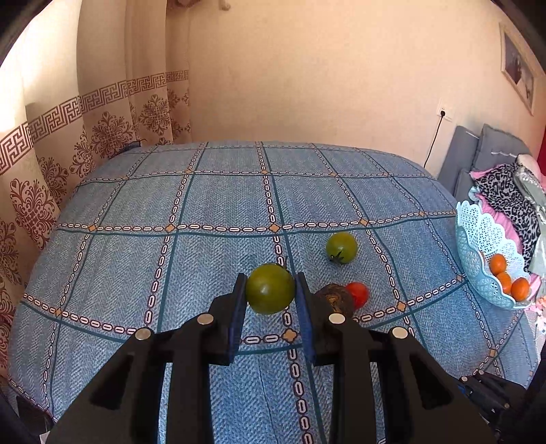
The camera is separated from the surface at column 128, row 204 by 25.2 centimetres.
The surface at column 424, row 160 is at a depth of 112.2 centimetres.
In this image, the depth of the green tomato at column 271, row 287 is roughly 10.9 centimetres.
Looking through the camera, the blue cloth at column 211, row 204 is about 26.8 centimetres away.
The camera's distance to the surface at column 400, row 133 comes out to 100.6 centimetres.
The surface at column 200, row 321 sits 7.6 centimetres from the camera.
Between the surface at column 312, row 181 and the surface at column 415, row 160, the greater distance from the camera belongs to the surface at column 415, row 160.
